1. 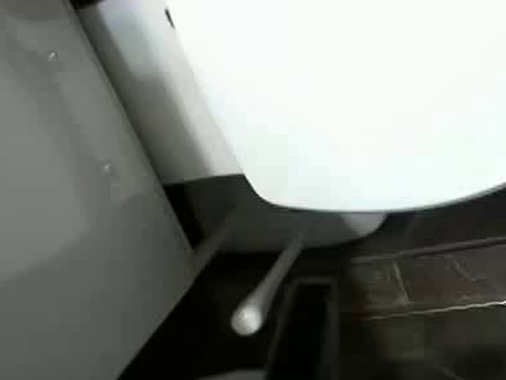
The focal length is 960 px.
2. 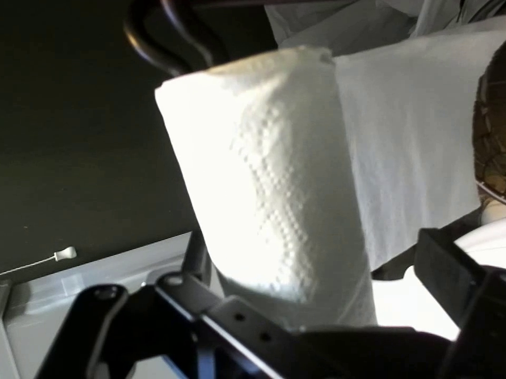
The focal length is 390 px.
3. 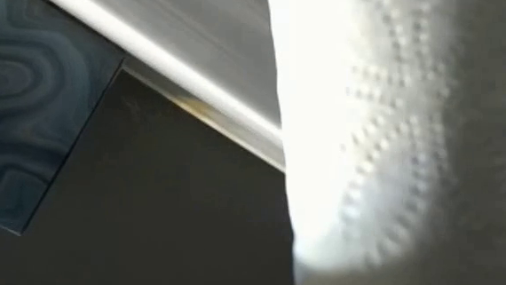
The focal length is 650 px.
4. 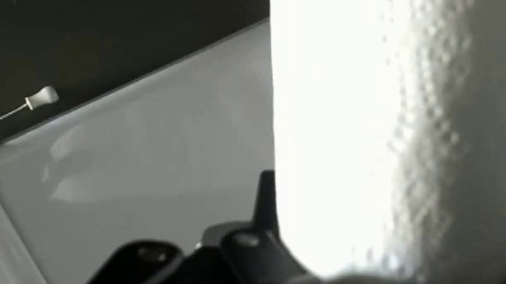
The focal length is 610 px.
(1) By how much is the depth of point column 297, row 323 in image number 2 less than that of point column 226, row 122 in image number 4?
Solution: 29.9 cm
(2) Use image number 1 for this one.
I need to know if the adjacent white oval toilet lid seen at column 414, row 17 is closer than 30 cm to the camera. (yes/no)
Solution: no
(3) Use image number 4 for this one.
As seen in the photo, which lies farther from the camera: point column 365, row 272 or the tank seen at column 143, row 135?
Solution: the tank seen at column 143, row 135
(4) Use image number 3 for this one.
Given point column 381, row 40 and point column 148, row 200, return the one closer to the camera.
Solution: point column 381, row 40
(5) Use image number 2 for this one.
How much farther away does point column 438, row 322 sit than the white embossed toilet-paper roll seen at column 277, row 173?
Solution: 22.5 cm
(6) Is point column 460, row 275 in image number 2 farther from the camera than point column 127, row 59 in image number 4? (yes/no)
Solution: no
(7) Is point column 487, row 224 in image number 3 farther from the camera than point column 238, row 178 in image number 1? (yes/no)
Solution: no
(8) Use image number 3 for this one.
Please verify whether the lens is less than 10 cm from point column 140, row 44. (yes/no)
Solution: no
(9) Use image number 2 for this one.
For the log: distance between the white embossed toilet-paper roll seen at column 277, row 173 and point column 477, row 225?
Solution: 34.4 cm
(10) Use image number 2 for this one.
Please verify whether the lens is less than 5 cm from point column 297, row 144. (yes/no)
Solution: no
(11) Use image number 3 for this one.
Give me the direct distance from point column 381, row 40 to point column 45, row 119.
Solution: 31.9 cm
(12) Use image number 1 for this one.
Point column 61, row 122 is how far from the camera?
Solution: 95.6 cm
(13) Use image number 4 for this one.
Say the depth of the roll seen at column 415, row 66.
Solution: 11.2 cm
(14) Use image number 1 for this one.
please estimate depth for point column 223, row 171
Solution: 104.0 cm
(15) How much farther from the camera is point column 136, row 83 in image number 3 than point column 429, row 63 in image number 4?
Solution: 43.3 cm
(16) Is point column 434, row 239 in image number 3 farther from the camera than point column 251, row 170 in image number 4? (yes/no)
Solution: no
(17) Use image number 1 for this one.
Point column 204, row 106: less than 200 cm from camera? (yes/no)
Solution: yes
